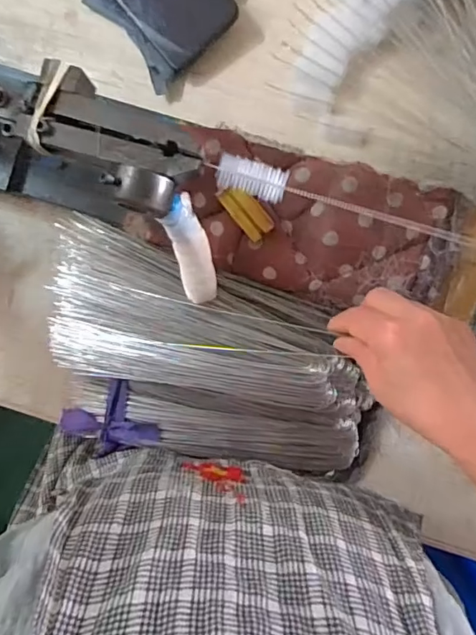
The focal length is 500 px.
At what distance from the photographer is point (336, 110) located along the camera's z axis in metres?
0.459

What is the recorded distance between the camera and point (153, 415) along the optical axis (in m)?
0.458

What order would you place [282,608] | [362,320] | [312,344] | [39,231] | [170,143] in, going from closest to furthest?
1. [282,608]
2. [170,143]
3. [362,320]
4. [312,344]
5. [39,231]

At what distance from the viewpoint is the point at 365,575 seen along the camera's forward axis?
0.902 feet

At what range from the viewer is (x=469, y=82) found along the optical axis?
0.442 m

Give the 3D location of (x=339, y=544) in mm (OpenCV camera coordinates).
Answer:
(59, 131, 290)

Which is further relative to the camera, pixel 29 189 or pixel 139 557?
pixel 29 189

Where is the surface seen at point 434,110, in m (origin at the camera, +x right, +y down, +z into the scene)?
(0.179, -0.187, 0.459)

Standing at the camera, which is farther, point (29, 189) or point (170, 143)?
point (29, 189)

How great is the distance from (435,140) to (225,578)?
1.329 feet

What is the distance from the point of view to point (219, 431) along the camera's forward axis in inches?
17.81

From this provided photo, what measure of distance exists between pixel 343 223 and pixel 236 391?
16.9cm

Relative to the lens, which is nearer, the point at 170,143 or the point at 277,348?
the point at 170,143

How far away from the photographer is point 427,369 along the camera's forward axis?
1.031ft

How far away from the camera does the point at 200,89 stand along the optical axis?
47.5 cm

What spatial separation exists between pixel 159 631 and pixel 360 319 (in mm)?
221

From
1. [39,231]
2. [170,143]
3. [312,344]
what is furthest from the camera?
[39,231]

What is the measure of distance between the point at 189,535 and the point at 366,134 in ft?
1.219

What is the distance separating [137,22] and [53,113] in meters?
0.206

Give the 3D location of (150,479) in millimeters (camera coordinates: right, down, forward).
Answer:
(-56, 104, 321)

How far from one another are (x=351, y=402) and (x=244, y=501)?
157mm

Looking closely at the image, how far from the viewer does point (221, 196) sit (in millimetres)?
408

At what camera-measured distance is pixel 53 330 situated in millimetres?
467
